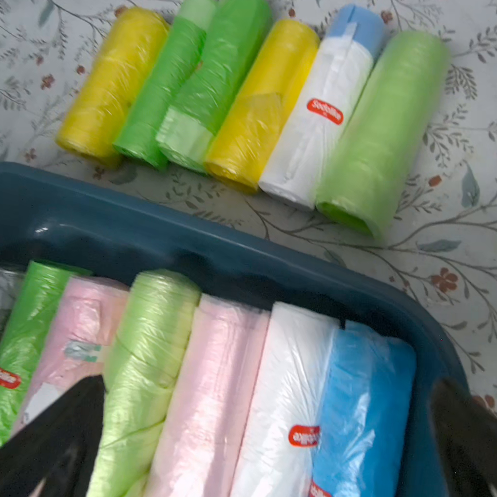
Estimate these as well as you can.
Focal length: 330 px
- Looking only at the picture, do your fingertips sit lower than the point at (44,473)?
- no
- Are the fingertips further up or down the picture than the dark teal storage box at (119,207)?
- down
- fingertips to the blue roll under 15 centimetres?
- yes
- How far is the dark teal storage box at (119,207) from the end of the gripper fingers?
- 15.7 centimetres
